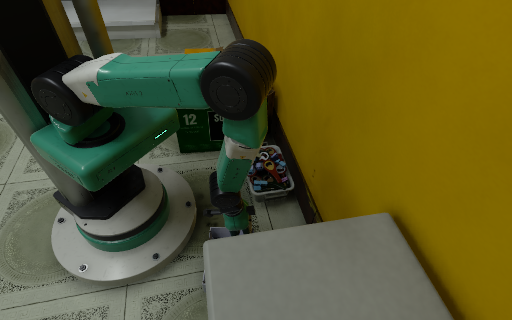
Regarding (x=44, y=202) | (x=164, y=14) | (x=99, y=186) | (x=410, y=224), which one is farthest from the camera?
(x=164, y=14)

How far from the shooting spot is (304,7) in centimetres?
86.4

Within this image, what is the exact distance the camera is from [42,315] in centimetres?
81.2

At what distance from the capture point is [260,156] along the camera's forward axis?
1150 millimetres

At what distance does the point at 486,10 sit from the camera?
1.130ft

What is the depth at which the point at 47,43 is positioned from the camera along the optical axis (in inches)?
23.96

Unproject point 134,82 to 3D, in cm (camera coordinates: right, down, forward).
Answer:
(-20.5, -13.1, 47.4)

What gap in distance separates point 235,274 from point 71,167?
42.6 centimetres

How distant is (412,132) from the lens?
19.25 inches

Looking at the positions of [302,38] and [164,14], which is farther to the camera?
[164,14]

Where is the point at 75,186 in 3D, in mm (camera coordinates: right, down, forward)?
(-532, 78, 827)

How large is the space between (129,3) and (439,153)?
243.6 centimetres

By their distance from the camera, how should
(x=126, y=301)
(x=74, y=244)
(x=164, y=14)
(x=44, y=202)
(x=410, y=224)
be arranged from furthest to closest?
1. (x=164, y=14)
2. (x=44, y=202)
3. (x=74, y=244)
4. (x=126, y=301)
5. (x=410, y=224)

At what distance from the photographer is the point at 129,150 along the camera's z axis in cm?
66.8

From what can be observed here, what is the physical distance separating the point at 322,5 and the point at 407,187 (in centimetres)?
52.9

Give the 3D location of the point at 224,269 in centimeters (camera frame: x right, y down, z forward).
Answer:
(-5.2, 18.0, 46.1)

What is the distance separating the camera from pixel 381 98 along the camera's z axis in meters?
0.559

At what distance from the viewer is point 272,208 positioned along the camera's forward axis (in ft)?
3.625

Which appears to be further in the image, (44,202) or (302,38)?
(44,202)

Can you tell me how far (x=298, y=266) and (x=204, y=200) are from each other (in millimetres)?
701

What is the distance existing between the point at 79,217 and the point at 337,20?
927 millimetres

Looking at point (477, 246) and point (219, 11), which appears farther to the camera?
point (219, 11)

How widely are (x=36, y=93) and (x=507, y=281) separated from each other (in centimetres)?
83.6
